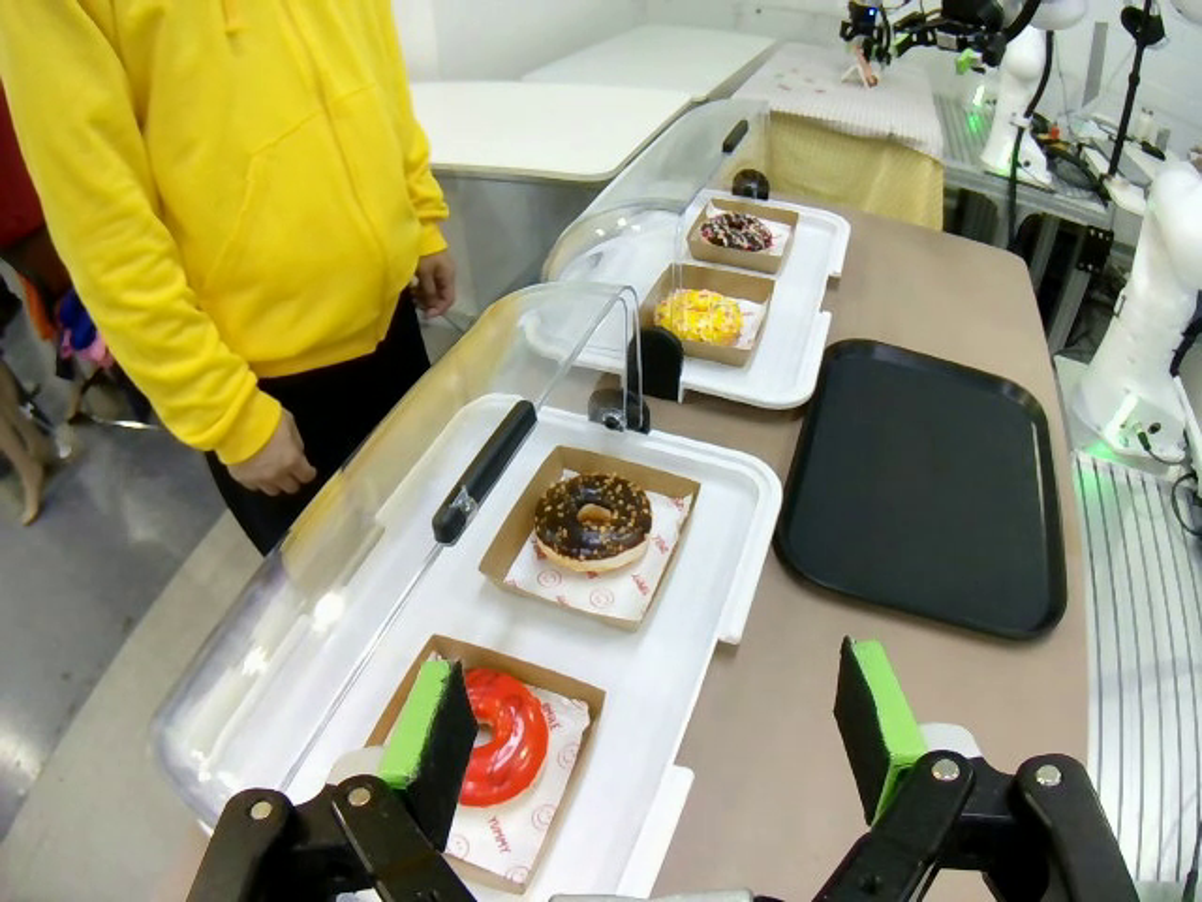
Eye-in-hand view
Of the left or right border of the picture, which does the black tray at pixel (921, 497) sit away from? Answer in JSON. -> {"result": "left"}
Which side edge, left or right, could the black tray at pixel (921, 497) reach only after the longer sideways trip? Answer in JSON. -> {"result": "left"}
